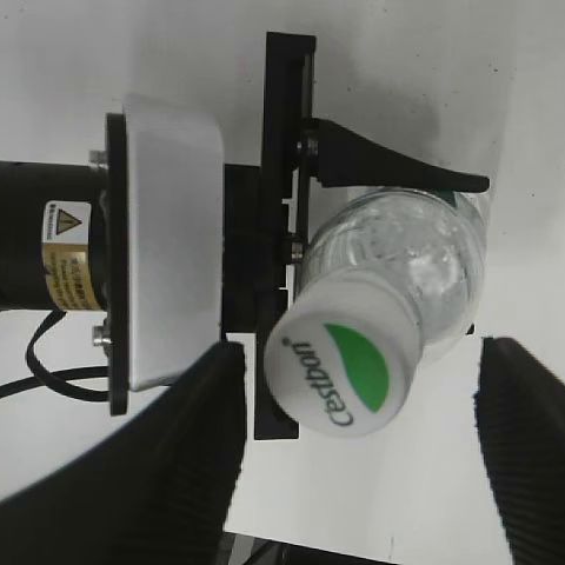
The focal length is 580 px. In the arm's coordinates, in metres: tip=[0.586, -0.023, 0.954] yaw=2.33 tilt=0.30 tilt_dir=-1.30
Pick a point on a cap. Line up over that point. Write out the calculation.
Cap: pixel (341, 365)
Going straight down, the gripper lands at: (363, 381)
Error right in the image ≈ -0.004 m
Error up in the image ≈ 0.005 m
Image right, in the arm's axes = (cos(yaw), sin(yaw)) = (cos(2.33), sin(2.33)) = (-0.688, 0.725)
Image up, in the arm's axes = (-sin(yaw), cos(yaw)) = (-0.725, -0.688)
Move = error right × image right + error up × image up = -0.004 × (-0.688, 0.725) + 0.005 × (-0.725, -0.688) = (-0.001, -0.006) m
Goal = tip + move = (0.586, -0.023) + (-0.001, -0.006) = (0.585, -0.029) m
Length of the move = √((-0.001)² + (-0.006)²) = 0.006 m
Lined up before the move (within 0.02 m)? 0.006 < 0.02, so yes
